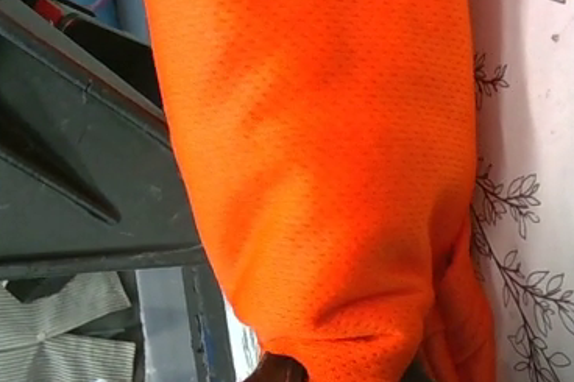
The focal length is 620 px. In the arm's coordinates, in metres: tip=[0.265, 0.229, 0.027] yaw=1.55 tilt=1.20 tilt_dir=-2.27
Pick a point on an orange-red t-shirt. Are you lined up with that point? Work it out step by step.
Orange-red t-shirt: at (320, 114)
Going straight down, the gripper lands at: (414, 327)
Gap right in the image ≈ 0.028 m (as if seen from straight overhead; perspective puts the point's pixel left of the landing spot)
Gap up in the image ≈ 0.054 m
Image right, in the arm's axes = (cos(yaw), sin(yaw)) = (cos(1.55), sin(1.55)) = (0.021, 1.000)
Image up, in the arm's axes = (-sin(yaw), cos(yaw)) = (-1.000, 0.021)
Move = gap right · image right + gap up · image up = 0.028 · (0.021, 1.000) + 0.054 · (-1.000, 0.021) = (-0.053, 0.029) m
Target = tip + move = (0.265, 0.229) + (-0.053, 0.029) = (0.212, 0.258) m
Distance to move = √((-0.053)² + 0.029²) = 0.060 m
Lined up (within 0.02 m)? 0.060 ≥ 0.02, so no
